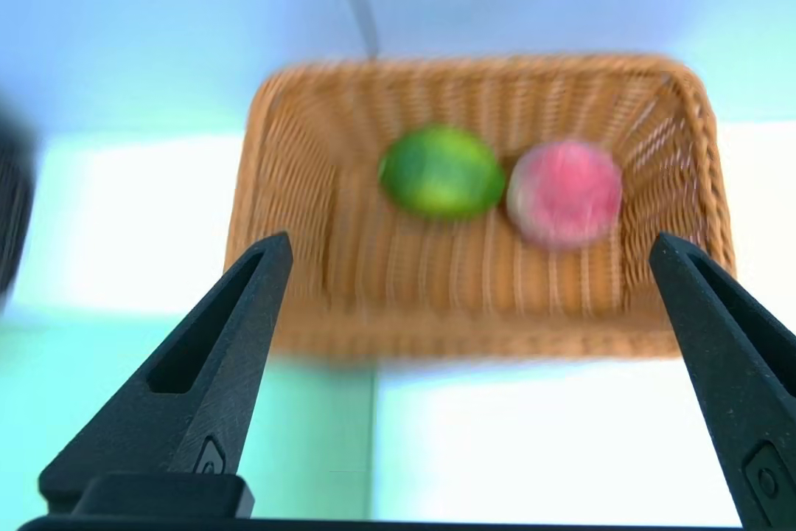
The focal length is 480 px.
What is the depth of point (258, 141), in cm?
31.5
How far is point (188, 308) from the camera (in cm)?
37.5
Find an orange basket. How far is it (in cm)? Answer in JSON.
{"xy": [306, 199], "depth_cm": 35.4}
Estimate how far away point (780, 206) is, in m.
0.363
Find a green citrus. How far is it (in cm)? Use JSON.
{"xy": [441, 171], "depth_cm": 31.1}
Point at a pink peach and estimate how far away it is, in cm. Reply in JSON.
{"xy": [566, 192], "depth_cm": 29.6}
